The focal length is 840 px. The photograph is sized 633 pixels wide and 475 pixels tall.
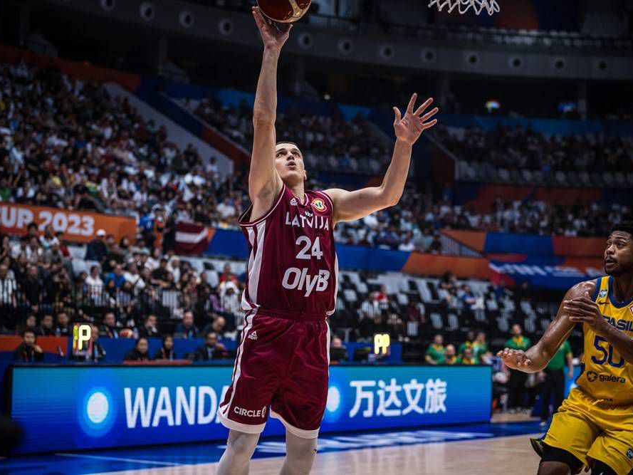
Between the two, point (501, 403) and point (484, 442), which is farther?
point (501, 403)

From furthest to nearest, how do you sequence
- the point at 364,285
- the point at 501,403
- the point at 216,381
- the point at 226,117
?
the point at 226,117 > the point at 364,285 > the point at 501,403 > the point at 216,381

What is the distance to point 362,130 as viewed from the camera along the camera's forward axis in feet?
115

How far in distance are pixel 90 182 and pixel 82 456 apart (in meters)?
11.3

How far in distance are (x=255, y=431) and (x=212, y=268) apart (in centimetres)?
1608

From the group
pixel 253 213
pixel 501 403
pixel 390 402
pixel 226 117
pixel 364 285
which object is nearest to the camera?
pixel 253 213

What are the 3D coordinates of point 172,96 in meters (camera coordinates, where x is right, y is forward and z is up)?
(-5.23, 30.62, 5.13)

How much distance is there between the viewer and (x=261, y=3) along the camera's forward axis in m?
4.91

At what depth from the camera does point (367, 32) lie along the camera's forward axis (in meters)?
35.8

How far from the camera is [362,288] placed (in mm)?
22914

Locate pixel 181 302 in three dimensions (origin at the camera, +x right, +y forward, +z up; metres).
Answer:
(-2.69, 16.83, -1.30)

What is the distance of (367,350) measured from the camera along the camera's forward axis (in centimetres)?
1524

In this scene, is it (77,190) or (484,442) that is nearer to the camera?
(484,442)

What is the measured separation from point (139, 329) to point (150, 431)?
13.6 ft

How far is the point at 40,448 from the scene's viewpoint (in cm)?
981

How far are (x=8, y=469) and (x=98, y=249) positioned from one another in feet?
29.7

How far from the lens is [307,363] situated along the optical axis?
16.0 ft

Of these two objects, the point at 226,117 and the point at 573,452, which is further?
the point at 226,117

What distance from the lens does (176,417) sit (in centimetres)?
1120

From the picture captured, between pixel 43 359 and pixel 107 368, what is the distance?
201 centimetres

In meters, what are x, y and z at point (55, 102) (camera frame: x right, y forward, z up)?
(-7.22, 23.20, 3.74)

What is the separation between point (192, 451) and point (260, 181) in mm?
6693

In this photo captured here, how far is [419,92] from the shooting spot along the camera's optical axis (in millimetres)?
40086
